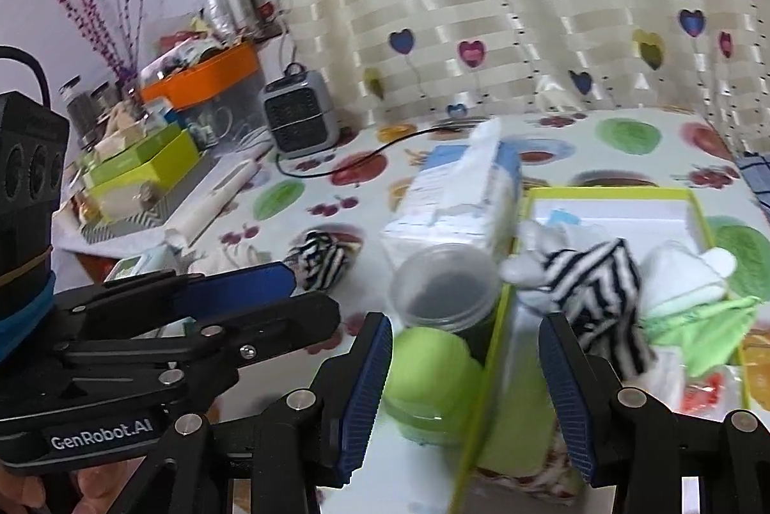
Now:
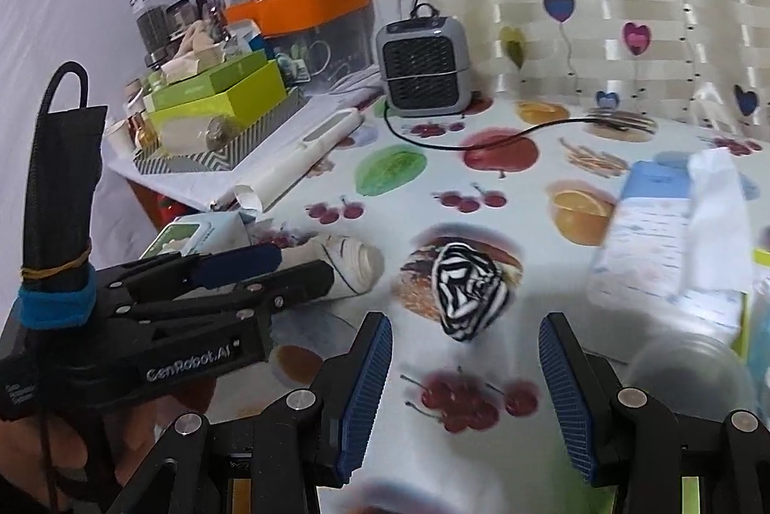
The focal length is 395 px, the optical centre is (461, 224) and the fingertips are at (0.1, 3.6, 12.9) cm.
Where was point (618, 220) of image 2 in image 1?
[410, 188]
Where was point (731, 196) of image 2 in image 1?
[487, 147]
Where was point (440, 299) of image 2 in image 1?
[302, 271]
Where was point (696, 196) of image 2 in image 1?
[464, 157]
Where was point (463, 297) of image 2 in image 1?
[314, 263]
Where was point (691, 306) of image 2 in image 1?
[445, 226]
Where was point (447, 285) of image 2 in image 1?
[306, 260]
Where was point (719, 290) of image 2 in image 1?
[457, 207]
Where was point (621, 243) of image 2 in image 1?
[406, 201]
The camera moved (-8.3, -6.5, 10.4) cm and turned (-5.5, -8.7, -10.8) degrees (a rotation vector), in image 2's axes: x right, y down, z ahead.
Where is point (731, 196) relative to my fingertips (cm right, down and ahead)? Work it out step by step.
In image 1: (487, 147)
Lens distortion: too large to triangulate
Estimated depth: about 20.0 cm
Right of the camera: about 16.5 cm
Down from the camera: about -1.7 cm
From the fingertips = (right, down, depth) - fingertips = (16.5, -1.7, 20.0) - (0.1, 3.6, 12.9) = (16.4, -5.3, 7.1) cm
Between the fingers? no
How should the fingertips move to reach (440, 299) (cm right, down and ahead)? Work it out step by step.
In image 1: (302, 271)
Lens distortion: small
Corrected for the turn = (302, 271) rotated by (5.5, 8.7, 10.8) degrees = (366, 208)
Parallax in y = 208 - 299 = -91 px
Pixels from centre = 208 - 224 = -16 px
Depth = (focal length * move down - pixels from centre * move ahead) / parallax = (395 * (-6.5) - (-16) * 10.4) / (-91) = (-2567.5 - (-166.4)) / (-91) = -2401.1 / (-91) = 26.4 cm
Right of the camera = (x - centre x) * depth / focal length = (440 - 461) * 26.4 / 395 = -1.4 cm
Down from the camera = (y - centre y) * depth / focal length = (299 - 224) * 26.4 / 395 = 5.0 cm
From the fingertips = (right, down, depth) - fingertips = (-1.4, 5.0, 26.4) - (0.1, 3.6, 12.9) = (-1.5, 1.4, 13.5) cm
Between the fingers? no
